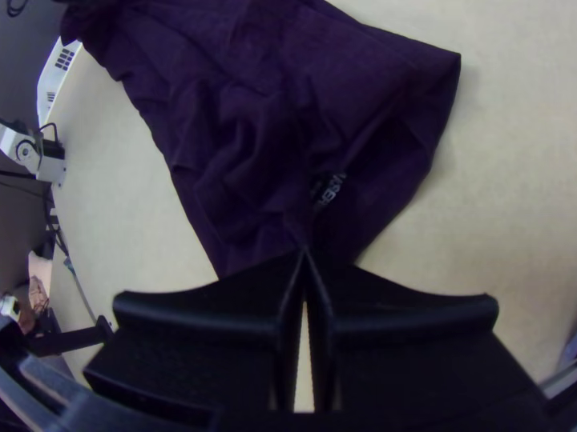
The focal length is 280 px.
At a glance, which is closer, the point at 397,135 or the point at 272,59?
the point at 397,135

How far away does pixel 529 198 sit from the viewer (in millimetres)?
134

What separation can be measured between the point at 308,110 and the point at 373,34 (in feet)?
0.245

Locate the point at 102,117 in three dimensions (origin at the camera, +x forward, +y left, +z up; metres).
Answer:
(0.336, 0.294, 0.142)

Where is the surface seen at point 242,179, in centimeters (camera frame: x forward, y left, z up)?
(18.9, 3.2, 2.5)

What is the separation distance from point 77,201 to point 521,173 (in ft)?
1.852

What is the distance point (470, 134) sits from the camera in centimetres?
15.1

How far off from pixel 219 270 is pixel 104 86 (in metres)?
0.378

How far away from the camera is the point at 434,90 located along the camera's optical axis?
0.476 ft

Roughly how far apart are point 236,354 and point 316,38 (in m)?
0.213

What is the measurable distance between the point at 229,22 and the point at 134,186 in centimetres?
21.0

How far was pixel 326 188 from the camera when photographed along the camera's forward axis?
0.183 m

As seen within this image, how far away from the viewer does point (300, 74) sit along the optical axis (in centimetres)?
18.7

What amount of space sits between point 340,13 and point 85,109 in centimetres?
46.0

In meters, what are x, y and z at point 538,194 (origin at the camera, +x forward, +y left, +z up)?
(0.131, -0.170, 0.009)

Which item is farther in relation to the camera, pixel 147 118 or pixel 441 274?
pixel 147 118

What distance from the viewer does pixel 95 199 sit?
0.331m

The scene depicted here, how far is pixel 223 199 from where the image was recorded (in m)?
0.199

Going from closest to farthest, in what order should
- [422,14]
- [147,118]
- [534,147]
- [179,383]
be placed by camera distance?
[179,383]
[534,147]
[422,14]
[147,118]

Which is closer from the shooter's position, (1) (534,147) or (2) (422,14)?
(1) (534,147)

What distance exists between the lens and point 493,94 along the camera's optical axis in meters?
0.142

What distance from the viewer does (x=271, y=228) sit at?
200 millimetres

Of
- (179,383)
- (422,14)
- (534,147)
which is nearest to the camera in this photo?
(179,383)
